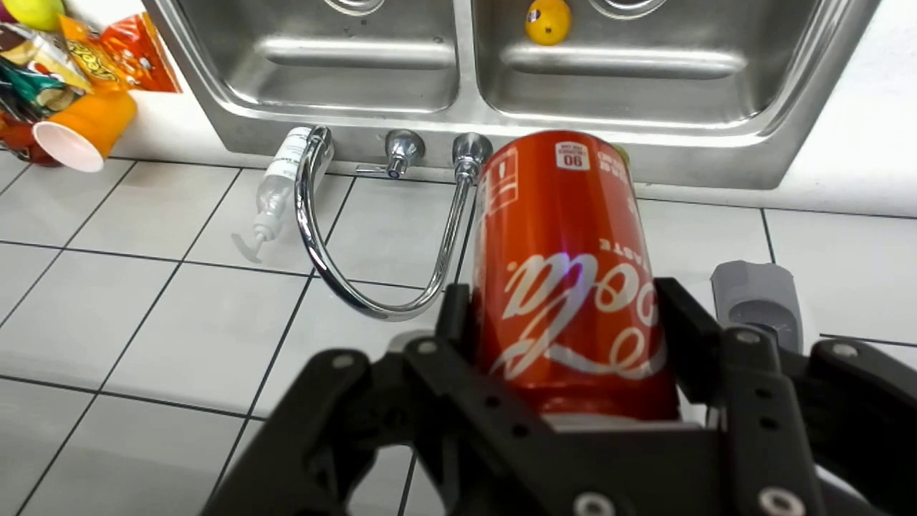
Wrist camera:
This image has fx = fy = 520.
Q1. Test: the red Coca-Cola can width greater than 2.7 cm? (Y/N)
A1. Y

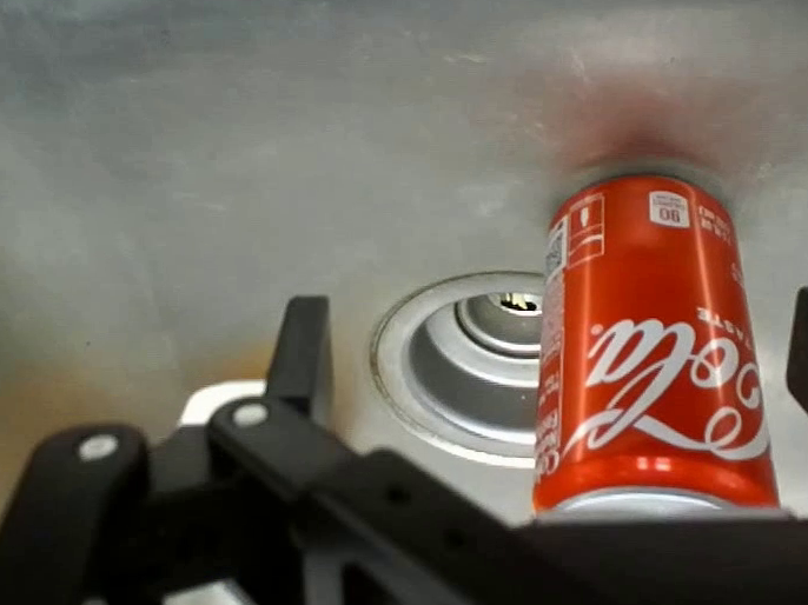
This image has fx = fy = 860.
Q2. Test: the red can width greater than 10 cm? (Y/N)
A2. N

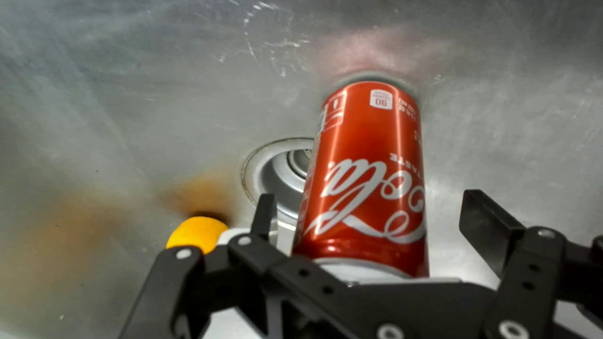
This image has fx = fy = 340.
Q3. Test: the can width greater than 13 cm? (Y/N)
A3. N

